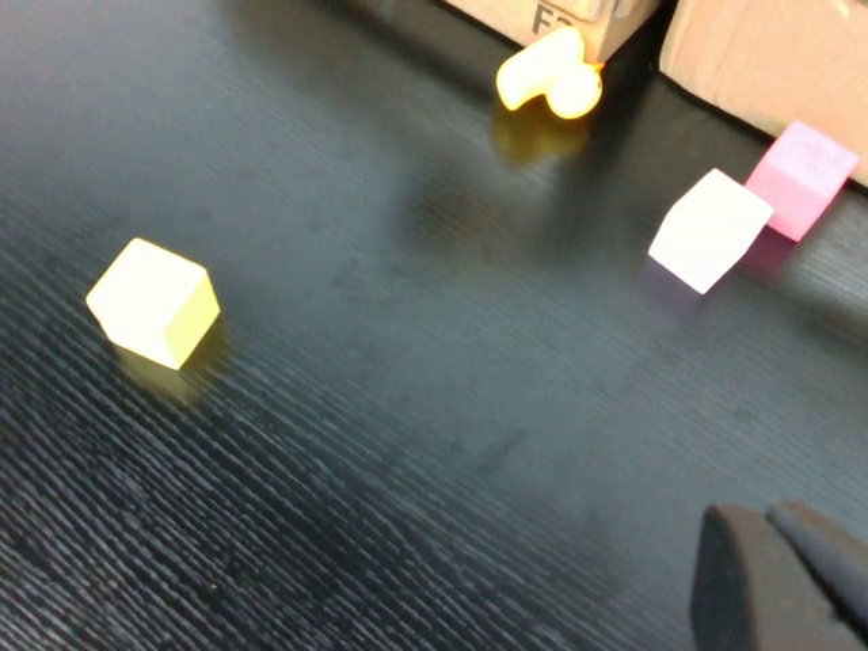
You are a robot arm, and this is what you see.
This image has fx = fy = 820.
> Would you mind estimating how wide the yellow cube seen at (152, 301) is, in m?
0.049 metres.
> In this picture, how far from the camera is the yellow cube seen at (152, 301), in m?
0.338 metres.
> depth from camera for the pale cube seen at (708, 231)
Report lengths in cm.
37.6 centimetres.
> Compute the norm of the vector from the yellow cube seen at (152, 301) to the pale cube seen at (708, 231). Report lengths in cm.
24.6 centimetres.
